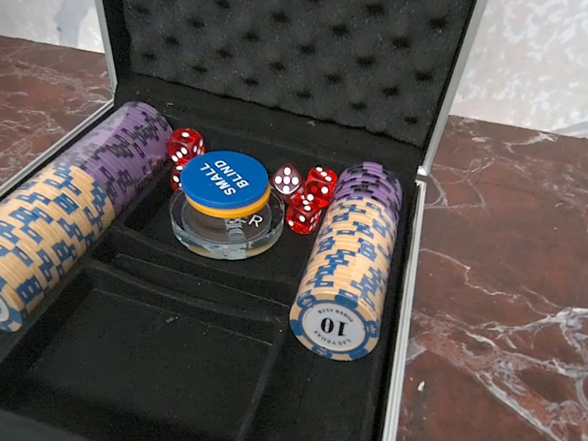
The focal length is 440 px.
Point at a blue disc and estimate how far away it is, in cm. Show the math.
Location: (221, 178)
Edge pixels: (181, 180), (268, 180)
Apparent span = 268 − 181 = 87 px
Actual span ≈ 4.8 cm
Distance from the camera = focal length × actual span / apparent span = 440 × 4.8 / 87 = 24.3 cm
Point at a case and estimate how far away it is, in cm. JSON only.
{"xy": [291, 10], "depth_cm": 23.9}
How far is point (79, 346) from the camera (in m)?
0.19
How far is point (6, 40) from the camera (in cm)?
39.1
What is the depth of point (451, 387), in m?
0.21
